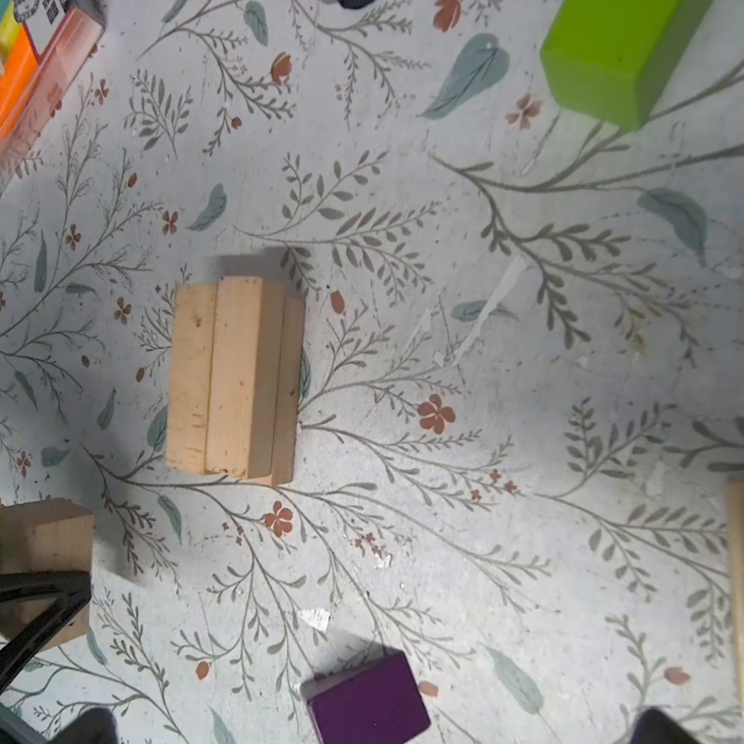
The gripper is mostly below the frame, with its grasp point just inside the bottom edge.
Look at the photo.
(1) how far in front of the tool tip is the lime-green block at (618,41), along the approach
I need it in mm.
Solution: 105 mm in the pointing direction.
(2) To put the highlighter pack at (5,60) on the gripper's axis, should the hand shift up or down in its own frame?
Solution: The gripper should go up.
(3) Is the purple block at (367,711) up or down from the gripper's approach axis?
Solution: The gripper should go down.
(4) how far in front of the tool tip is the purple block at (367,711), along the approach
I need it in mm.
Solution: 72 mm in the pointing direction.
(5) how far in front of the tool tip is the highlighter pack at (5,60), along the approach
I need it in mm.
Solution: 305 mm in the pointing direction.
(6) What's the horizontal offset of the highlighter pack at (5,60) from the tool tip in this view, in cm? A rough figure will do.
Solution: Should be 21 cm left.
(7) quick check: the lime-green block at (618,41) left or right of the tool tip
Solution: For the lime-green block at (618,41), it's right.
